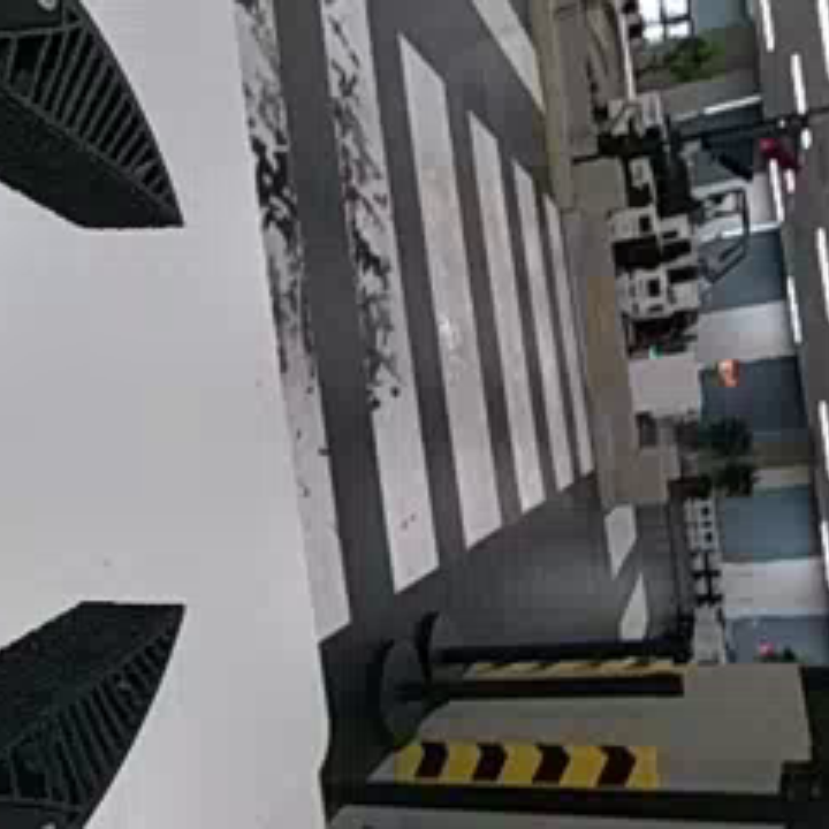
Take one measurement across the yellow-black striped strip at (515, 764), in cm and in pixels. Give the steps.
True size ≈ 78.3 cm
Edges: (399, 761), (658, 769)
Size in the image = √((658 - 399)² + (769 - 761)²) = 259 px
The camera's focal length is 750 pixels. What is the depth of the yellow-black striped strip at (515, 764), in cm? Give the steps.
Distance = focal length · true size / size in the image = 750 · 78.3 / 259 = 226.7 cm
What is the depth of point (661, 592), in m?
9.992
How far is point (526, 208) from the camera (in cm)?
515.6
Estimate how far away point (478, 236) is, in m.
3.969
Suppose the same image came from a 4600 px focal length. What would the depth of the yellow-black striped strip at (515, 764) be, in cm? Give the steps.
Distance = focal length · true size / size in the image = 4600 · 78.3 / 259 = 1390.7 cm
